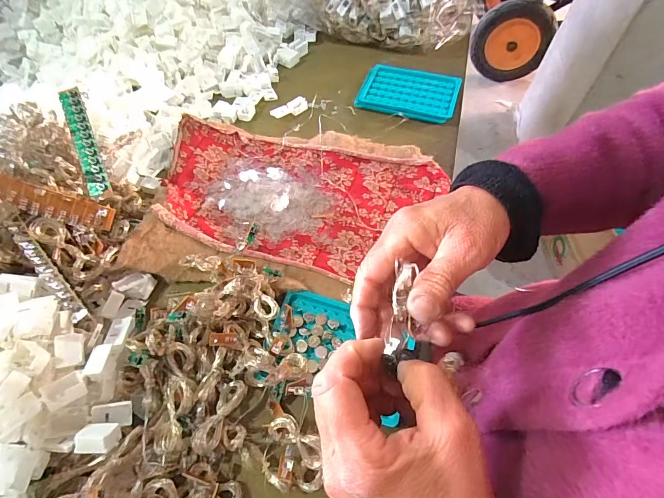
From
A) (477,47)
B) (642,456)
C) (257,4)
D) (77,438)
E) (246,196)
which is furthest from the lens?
(477,47)

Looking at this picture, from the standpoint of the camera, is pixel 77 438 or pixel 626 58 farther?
pixel 626 58

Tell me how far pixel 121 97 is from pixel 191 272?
28.9 centimetres

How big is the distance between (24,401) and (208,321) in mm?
134

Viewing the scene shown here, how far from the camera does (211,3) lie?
1.875 ft

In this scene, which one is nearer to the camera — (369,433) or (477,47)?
(369,433)

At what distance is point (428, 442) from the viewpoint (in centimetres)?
19.0

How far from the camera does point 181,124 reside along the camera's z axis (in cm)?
47.1

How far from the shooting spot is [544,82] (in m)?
1.308

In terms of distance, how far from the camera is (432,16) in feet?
1.823

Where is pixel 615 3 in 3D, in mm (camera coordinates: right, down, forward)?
(745, -646, 982)

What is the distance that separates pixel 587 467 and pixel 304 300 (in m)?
0.247

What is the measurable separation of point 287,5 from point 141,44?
0.825 feet

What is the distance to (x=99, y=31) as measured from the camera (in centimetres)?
56.6

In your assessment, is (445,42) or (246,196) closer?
(246,196)

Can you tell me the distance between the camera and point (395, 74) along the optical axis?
1.819ft

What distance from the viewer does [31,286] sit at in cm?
30.6

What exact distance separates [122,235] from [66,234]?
4.8 cm

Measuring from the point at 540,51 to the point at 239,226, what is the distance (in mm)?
1684

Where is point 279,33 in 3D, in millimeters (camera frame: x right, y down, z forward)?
(-85, -348, 604)

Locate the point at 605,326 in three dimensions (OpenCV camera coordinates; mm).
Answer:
(165, 47, 226)

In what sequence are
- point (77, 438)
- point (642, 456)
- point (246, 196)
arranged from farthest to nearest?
point (246, 196), point (77, 438), point (642, 456)

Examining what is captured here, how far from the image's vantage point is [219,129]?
48.2 centimetres
